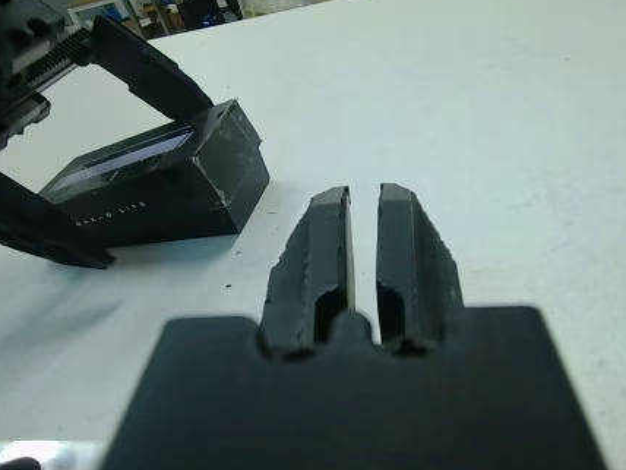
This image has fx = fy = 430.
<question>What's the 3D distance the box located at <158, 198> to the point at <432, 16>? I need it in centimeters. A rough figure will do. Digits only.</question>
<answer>36</answer>
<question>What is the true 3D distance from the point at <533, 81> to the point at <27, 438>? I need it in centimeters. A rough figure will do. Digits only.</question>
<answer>30</answer>
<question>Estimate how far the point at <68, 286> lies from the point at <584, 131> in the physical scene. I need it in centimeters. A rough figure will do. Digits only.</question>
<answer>27</answer>
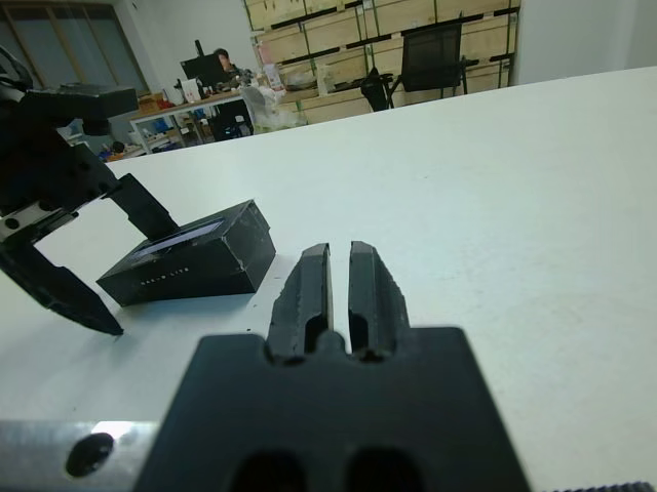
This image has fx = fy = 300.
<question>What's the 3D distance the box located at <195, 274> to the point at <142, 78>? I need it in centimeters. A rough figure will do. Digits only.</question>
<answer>575</answer>
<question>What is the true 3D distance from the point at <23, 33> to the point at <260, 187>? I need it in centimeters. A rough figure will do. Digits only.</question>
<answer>509</answer>
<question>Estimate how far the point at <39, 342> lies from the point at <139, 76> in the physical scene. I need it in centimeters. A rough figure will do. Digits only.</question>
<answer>576</answer>
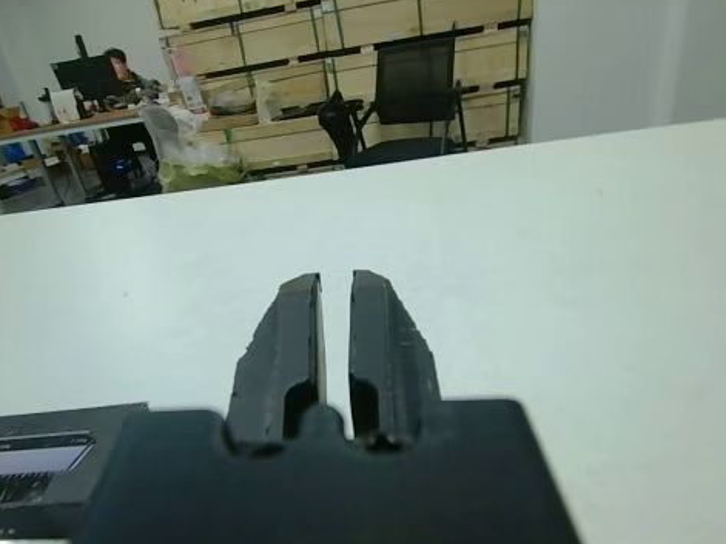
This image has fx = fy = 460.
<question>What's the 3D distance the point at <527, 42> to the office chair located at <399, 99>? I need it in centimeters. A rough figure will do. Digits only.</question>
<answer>75</answer>
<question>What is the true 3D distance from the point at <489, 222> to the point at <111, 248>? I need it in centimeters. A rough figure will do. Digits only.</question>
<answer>41</answer>
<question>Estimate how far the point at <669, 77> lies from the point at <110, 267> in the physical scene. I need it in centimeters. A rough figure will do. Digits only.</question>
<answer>241</answer>
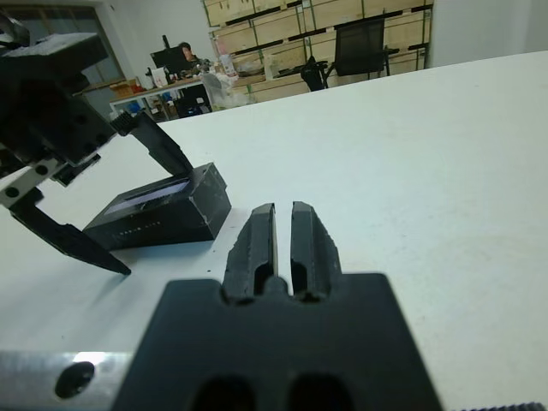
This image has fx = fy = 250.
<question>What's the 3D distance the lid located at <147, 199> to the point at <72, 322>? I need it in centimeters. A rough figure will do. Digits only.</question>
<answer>10</answer>
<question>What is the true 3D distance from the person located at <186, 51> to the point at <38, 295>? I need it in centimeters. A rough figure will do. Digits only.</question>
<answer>429</answer>
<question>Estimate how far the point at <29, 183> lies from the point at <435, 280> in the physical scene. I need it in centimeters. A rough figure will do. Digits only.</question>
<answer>25</answer>
